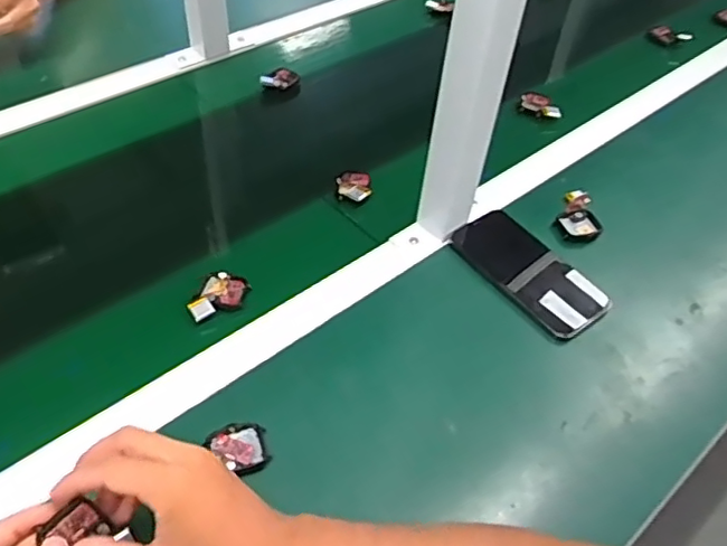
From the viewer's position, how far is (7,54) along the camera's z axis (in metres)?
0.945

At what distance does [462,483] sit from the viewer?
1.616ft

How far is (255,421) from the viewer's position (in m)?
0.511

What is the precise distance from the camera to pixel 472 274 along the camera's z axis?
0.634 m

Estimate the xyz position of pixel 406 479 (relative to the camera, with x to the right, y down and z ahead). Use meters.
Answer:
(0.033, 0.156, 0.491)

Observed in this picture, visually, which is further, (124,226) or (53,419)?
(124,226)

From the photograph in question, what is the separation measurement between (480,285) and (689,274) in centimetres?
21.5

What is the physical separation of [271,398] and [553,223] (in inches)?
13.74

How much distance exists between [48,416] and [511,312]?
0.405 metres

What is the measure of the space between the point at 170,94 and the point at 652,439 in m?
1.004

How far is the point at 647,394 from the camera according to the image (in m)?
0.556

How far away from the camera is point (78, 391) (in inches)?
21.43

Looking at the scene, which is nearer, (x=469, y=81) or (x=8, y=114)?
(x=469, y=81)

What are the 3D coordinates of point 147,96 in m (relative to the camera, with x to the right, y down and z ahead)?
(-0.397, -0.323, 1.192)

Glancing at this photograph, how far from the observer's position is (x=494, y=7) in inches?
19.60

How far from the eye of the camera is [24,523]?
0.379m

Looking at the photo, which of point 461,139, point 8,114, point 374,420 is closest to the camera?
point 374,420

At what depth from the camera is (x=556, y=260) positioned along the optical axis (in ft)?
2.119

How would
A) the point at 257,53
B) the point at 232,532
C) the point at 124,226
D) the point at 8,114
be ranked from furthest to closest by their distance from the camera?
the point at 124,226, the point at 257,53, the point at 8,114, the point at 232,532

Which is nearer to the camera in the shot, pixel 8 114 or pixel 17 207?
pixel 8 114

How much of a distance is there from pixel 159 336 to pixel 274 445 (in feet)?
0.521

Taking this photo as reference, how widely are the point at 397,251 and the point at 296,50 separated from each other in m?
0.439

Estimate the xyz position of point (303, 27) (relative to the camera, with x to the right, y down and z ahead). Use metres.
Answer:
(-0.079, -0.325, 0.862)
